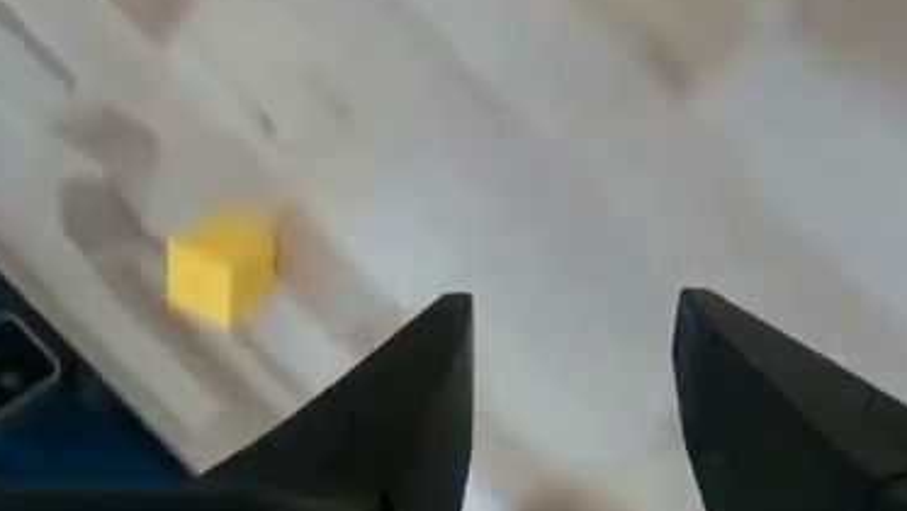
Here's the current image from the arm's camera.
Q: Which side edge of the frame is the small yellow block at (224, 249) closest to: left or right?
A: left
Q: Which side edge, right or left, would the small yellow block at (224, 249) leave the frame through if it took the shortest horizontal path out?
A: left
